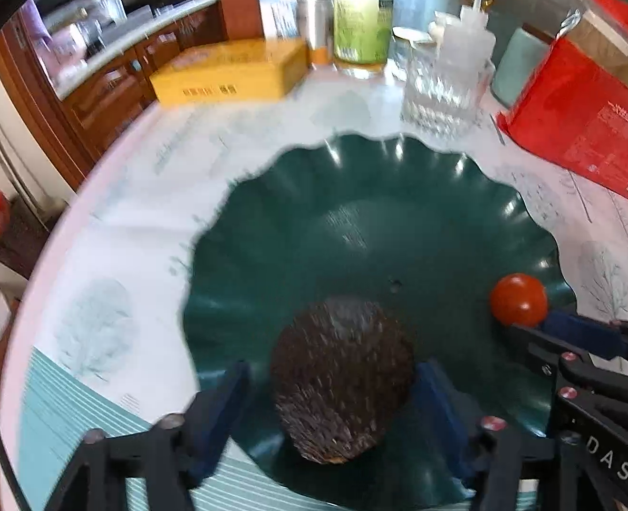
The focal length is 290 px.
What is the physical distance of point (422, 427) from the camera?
0.402ft

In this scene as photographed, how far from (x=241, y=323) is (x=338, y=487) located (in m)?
0.099

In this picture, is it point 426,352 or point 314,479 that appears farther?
point 426,352

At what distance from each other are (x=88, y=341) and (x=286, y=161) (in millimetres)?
198

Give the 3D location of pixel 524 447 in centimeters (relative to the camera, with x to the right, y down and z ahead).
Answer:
(5.9, 5.2, 5.3)

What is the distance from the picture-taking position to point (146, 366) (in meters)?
0.154

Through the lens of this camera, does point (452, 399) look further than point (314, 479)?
No

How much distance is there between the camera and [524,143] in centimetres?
24.7

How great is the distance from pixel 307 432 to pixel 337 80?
37.0cm

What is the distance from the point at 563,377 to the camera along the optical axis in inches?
2.80

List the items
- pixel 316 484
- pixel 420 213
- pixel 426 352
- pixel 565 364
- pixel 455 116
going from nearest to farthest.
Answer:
pixel 565 364
pixel 316 484
pixel 426 352
pixel 420 213
pixel 455 116

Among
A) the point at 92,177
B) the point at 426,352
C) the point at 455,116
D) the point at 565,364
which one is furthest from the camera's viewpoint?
the point at 92,177

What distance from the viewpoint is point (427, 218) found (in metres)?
0.193

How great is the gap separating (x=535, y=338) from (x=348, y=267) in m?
0.114

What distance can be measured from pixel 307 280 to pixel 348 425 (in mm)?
94

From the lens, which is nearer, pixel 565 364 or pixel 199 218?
pixel 565 364

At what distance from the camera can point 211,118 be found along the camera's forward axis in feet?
0.949

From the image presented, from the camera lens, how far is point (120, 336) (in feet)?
0.541

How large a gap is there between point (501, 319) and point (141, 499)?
0.250 m

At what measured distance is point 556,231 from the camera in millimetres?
194

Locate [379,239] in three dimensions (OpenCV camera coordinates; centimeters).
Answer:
(4.2, -1.1, 18.5)

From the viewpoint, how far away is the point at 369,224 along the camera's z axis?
192 mm

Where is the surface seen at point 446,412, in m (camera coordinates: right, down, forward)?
(0.040, 0.047, 0.073)
